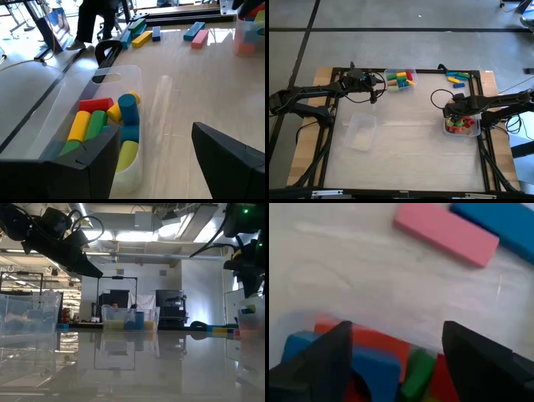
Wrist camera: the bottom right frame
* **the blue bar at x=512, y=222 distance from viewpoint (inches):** 7
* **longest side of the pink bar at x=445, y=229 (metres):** 0.08
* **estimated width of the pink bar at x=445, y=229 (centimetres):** 3
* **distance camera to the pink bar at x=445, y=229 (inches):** 7
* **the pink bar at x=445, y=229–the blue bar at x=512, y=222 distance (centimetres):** 5
